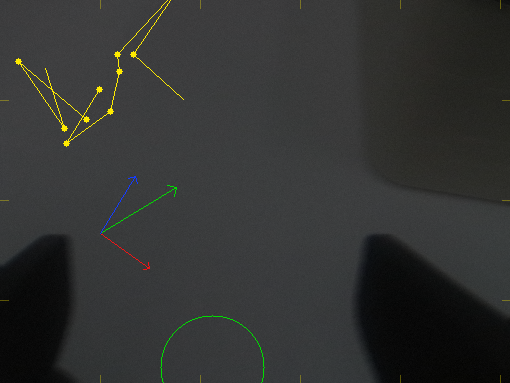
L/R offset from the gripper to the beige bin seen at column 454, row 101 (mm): right: 163
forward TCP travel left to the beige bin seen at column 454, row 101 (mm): 233
